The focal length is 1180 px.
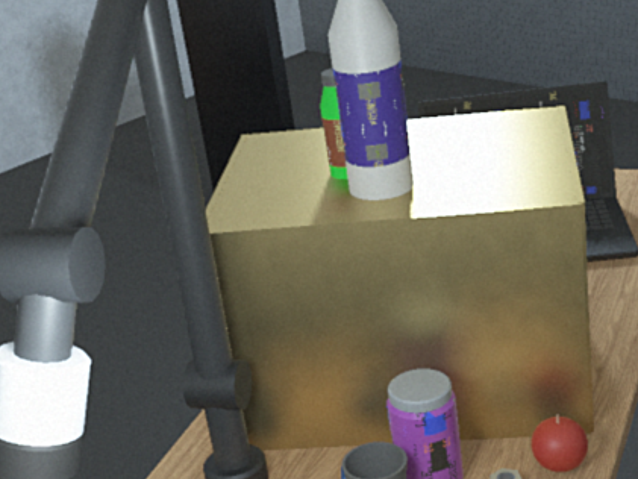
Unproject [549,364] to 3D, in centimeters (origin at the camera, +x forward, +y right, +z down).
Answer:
(135.1, 26.4, 14.3)

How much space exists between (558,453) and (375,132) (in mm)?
409

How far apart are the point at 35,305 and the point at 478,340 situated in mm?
620

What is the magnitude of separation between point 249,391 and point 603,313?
1.838 ft

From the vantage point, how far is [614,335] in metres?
1.577

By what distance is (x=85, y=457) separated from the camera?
9.327 ft

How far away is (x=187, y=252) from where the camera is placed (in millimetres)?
1251

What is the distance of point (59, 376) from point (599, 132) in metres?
1.276

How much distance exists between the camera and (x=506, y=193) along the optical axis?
1314 millimetres

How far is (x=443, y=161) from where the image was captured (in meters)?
1.426

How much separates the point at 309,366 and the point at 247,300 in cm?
10.9

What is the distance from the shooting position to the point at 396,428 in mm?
1290

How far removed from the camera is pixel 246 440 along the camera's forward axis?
53.60 inches

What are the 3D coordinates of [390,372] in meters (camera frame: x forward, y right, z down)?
(1.380, 0.083, 0.155)

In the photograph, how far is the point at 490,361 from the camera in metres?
1.358

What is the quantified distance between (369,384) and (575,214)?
0.318 m

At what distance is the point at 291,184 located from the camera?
1427mm

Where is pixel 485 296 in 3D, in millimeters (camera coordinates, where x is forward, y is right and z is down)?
(1322, 187, 64)
